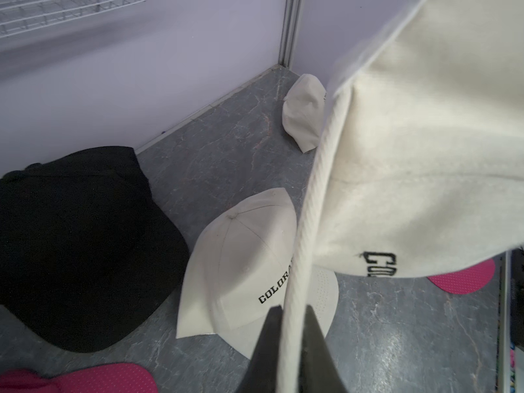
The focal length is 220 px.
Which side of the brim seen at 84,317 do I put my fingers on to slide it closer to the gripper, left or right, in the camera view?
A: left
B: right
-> A: left
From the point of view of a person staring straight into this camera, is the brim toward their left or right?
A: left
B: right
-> B: right
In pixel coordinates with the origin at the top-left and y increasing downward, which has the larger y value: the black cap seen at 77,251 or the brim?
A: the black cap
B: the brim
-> B: the brim
